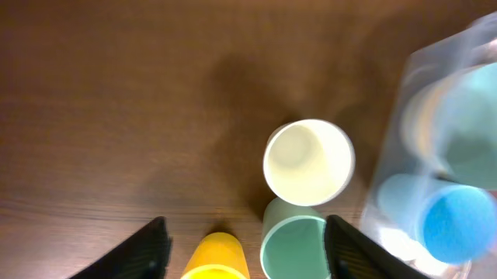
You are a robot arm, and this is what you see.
(1) Along the approach direction, how far is the blue cup at 440,210 past the fingertips? In centimetres, please. Round it. Leave out the unit.
Solution: 12
(2) Tell me which way, left or right, the TCP should go for the blue cup at 440,210.
Solution: right
